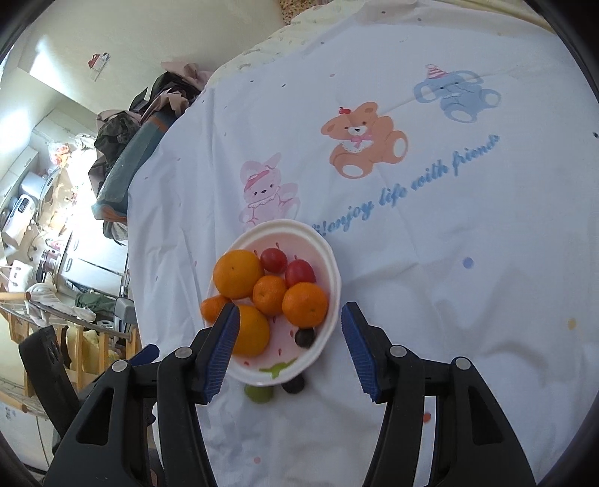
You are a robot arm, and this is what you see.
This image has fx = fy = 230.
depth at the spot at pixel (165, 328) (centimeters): 34.5
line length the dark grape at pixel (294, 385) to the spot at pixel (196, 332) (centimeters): 18.5
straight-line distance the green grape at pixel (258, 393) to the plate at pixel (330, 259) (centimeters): 16.5
